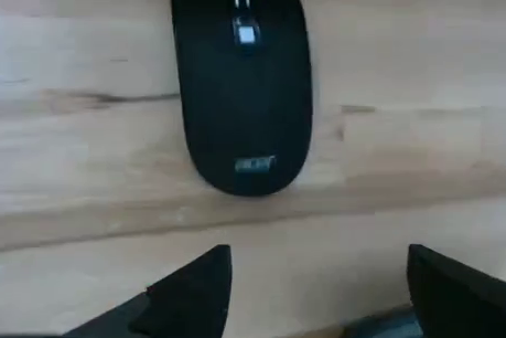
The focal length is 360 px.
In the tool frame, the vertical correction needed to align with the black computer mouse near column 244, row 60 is 6.1cm up.
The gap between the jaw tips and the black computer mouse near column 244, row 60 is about 10.1cm.
